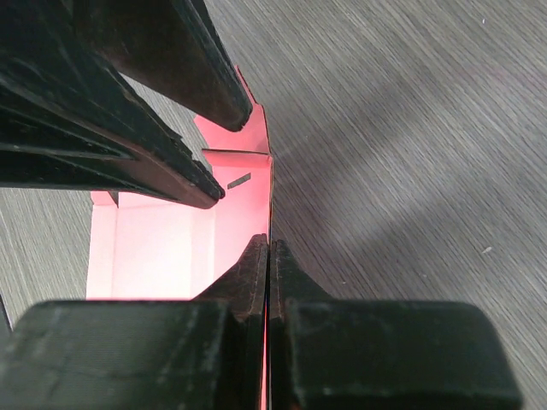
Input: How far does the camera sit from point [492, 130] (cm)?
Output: 20.3
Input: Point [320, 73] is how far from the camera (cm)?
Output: 24.0
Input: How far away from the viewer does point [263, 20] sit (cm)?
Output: 25.9
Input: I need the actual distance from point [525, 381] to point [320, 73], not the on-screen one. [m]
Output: 0.225
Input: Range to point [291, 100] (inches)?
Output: 9.6
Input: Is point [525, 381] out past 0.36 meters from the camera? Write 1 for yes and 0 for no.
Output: 0
